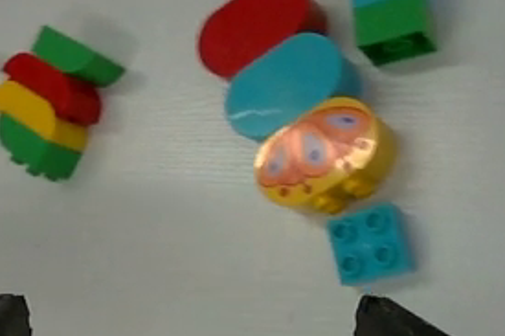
the single teal brick at (x=368, y=245) aperture needed = 4 centimeters
lens-to-single teal brick at (x=368, y=245) distance = 33 centimeters
